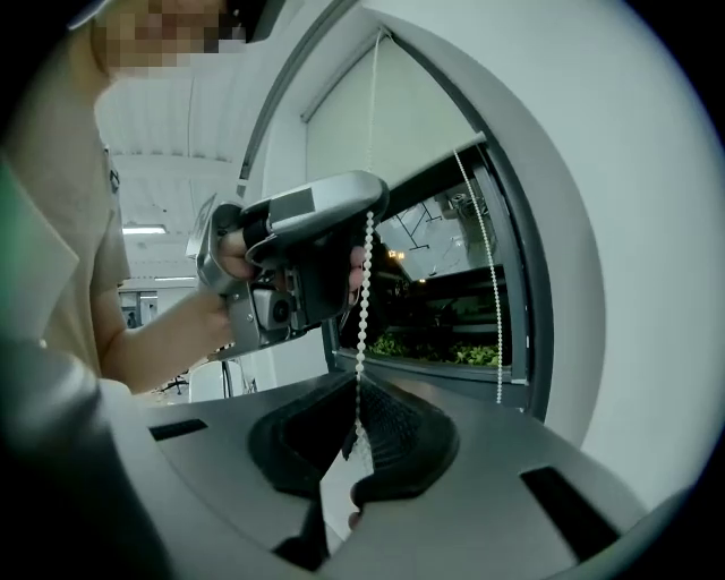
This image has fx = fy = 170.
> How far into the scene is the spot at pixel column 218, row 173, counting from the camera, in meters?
That's 1.329 m.
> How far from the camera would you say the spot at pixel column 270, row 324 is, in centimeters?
About 12.3 cm from the camera.
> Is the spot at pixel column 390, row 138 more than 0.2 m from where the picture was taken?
Yep
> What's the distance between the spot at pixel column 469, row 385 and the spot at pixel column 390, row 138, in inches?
I'd say 29.9 in.
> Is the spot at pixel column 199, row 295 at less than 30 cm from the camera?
Yep
